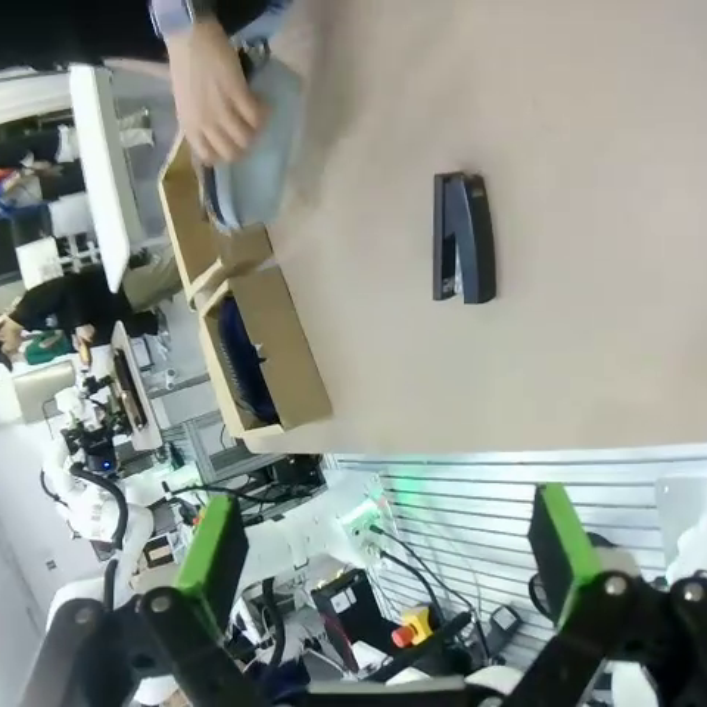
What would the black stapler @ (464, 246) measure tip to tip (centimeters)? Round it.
11
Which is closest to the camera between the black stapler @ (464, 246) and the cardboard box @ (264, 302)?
black stapler
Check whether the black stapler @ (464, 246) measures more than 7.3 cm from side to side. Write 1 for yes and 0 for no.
0
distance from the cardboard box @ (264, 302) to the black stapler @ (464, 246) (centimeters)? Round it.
40
